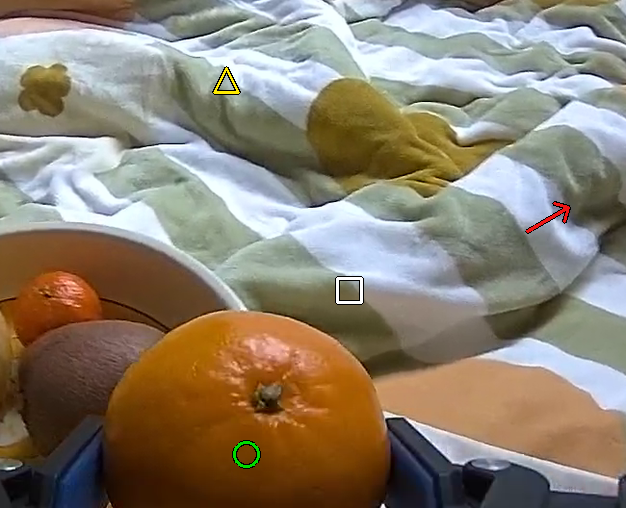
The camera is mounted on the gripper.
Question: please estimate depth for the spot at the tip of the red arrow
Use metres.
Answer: 0.564 m

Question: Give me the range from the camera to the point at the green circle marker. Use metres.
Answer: 0.107 m

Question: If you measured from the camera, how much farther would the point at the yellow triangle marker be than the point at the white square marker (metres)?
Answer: 0.222 m

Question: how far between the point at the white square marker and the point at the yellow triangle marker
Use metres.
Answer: 0.314 m

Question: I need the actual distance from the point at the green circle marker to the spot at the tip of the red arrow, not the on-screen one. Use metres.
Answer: 0.511 m

